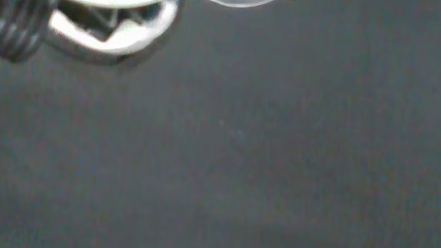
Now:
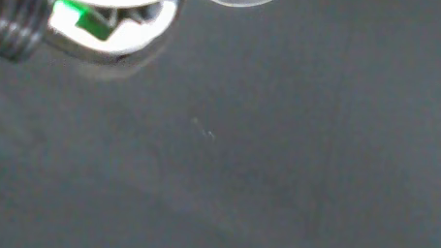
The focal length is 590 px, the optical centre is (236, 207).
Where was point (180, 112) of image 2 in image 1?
[203, 116]
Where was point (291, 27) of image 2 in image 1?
[301, 7]
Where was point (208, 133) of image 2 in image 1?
[237, 129]
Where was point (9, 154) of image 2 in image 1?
[38, 192]
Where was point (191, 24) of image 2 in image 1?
[196, 28]
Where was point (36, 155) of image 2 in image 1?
[65, 187]
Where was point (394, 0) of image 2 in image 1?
out of view
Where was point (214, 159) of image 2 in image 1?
[249, 154]
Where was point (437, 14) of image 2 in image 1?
out of view
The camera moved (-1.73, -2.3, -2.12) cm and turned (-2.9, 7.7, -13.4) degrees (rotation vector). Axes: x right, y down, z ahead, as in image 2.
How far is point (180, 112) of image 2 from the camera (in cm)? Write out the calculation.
Match in image 1: (203, 116)
Lens distortion: small
Corrected for the turn = (203, 116) rotated by (2.9, -7.7, 13.4) degrees = (149, 69)
Shift in y = 69 - 112 = -43 px
Pixels from centre = 69 - 207 = -138 px
Depth = (focal length * move down - pixels from centre * move ahead) / shift = (590 * (-2.3) - (-138) * (-2.12)) / (-43) = (-1357 - 292.56) / (-43) = -1649.56 / (-43) = 38.4 cm
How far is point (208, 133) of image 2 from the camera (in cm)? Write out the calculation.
Match in image 1: (237, 129)
Lens distortion: small
Corrected for the turn = (237, 129) rotated by (2.9, -7.7, 13.4) degrees = (180, 91)
Shift in y = 91 - 133 = -42 px
Pixels from centre = 91 - 207 = -116 px
Depth = (focal length * move down - pixels from centre * move ahead) / shift = (590 * (-2.3) - (-116) * (-2.12)) / (-42) = (-1357 - 245.92) / (-42) = -1602.92 / (-42) = 38.2 cm
